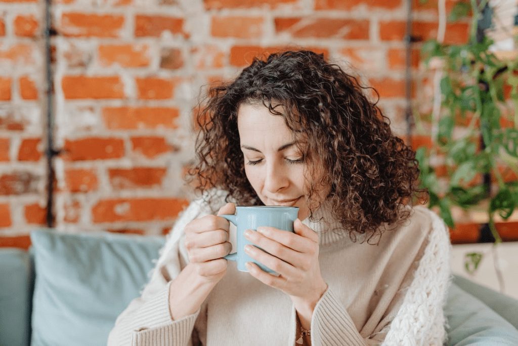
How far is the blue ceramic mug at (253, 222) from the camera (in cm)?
75.9
